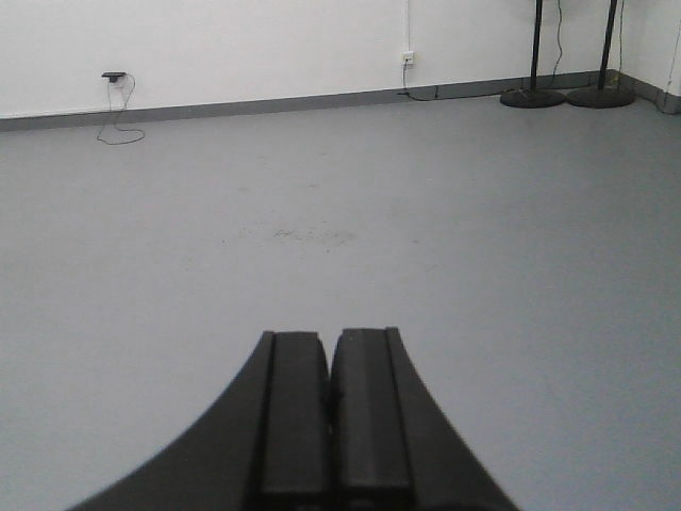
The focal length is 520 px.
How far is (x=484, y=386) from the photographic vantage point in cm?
126.9

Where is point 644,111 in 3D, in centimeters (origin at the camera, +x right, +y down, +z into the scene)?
(174.3, -66.6, 293.6)

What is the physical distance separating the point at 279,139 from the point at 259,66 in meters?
0.695

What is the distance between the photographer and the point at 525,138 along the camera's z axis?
2.723 metres

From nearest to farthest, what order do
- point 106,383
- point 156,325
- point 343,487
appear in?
1. point 343,487
2. point 106,383
3. point 156,325

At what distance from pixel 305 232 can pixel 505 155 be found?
3.725 feet

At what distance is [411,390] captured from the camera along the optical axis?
0.119m

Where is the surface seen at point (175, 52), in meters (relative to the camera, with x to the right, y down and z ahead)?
(-0.987, -1.156, 3.424)

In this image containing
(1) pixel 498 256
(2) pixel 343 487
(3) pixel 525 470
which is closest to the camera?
(2) pixel 343 487

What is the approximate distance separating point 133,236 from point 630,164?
2.140 m

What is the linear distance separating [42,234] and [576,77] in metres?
3.212

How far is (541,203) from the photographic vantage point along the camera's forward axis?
208.3 cm

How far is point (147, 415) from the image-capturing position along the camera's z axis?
127.2 cm

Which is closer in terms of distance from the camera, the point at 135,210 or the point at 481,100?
the point at 135,210

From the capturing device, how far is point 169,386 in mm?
1349

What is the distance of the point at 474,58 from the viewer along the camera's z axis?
3.421 metres

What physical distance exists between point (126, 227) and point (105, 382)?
956 mm

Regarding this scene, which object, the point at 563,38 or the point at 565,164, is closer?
the point at 565,164

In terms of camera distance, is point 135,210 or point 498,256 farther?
point 135,210

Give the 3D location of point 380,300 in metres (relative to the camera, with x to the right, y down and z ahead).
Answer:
(0.159, 0.210, 1.603)

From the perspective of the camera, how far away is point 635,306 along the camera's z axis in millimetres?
1488

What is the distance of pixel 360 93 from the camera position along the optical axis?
11.564 ft

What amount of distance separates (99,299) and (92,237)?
19.65 inches
